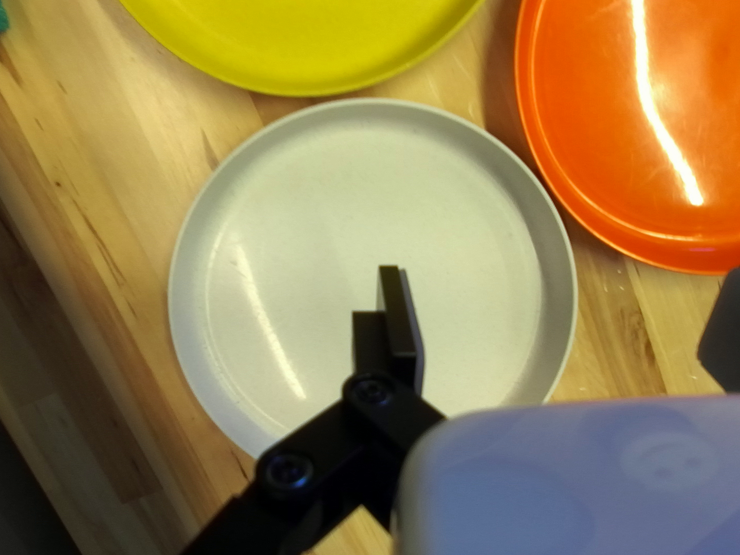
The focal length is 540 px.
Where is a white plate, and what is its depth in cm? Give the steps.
Location: (304, 237)
Endpoints: (168, 303), (564, 228)
Span in pixels = √((564 − 168)² + (303 − 228)²) = 403 px
Actual span ≈ 24.5 cm
Depth = focal length × actual span / span in pixels = 540 × 24.5 / 403 = 32.8 cm
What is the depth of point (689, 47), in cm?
31.3
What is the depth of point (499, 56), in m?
0.320
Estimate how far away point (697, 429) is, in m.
0.073
